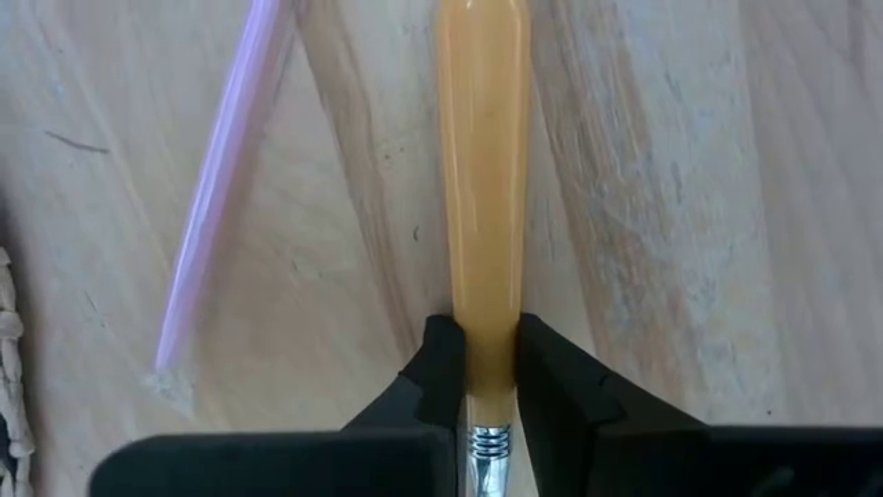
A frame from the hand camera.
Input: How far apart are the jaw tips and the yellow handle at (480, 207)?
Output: 1.5 in.
